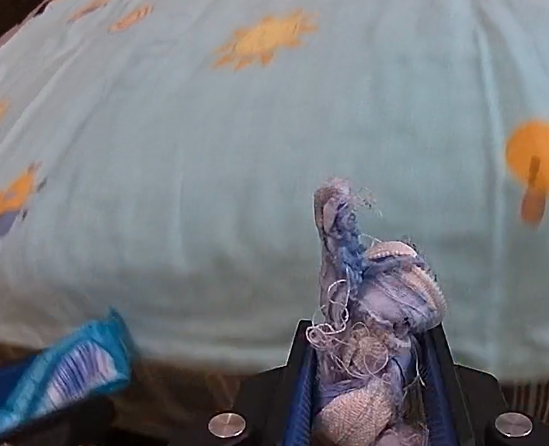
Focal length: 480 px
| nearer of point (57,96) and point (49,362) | Point (49,362). |
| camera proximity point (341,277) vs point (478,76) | Point (341,277). |
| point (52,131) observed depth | 0.289m. |
